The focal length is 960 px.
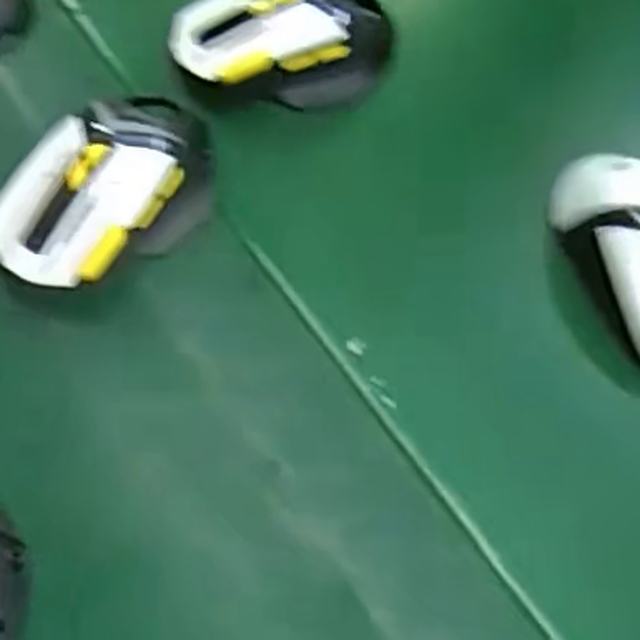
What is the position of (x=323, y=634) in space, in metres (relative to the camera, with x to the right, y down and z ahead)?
(0.000, 0.119, 0.374)

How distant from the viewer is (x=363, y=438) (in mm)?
405

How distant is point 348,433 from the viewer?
1.323ft

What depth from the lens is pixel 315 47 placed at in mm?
468

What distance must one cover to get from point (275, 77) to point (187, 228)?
3.73 inches

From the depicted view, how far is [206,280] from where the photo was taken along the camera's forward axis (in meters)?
0.423

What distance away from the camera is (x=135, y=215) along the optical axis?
1.313 feet

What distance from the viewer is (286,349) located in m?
0.410

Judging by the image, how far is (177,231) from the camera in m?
0.428

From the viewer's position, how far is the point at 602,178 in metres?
0.462

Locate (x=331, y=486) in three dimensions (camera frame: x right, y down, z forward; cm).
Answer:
(0.3, 6.7, 39.5)

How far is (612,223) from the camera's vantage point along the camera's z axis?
1.469 feet

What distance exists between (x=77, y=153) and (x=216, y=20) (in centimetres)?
12.0

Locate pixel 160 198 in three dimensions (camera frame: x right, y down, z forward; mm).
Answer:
(-70, -53, 410)
